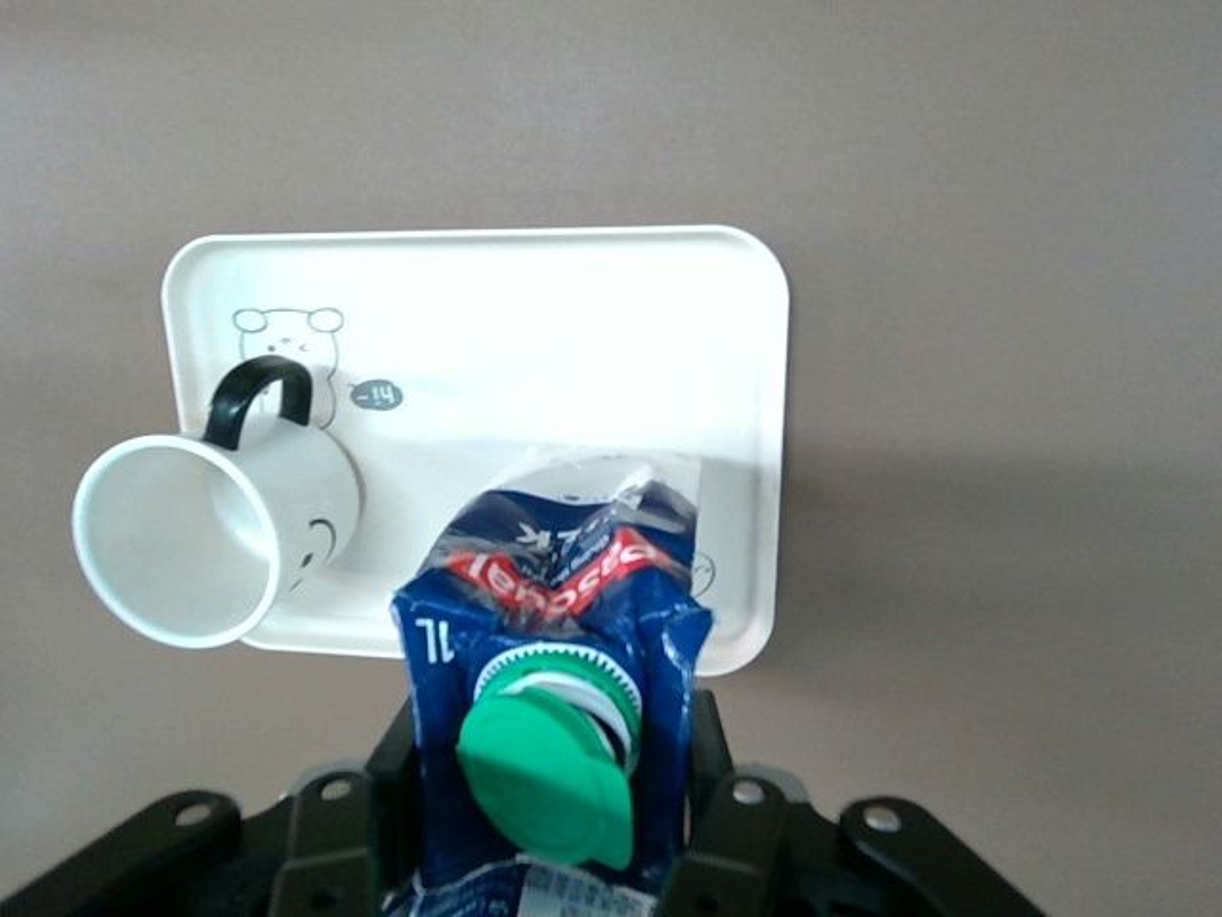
Locate the tray located at (461, 352) first; is the cup on its left or right side in the image?

Left

To put the tray located at (461, 352) at the cup, which way in the frame must it move? Answer with up or down.

Down

Does the cup measure less than 18 centimetres in width? (Y/N)

Y

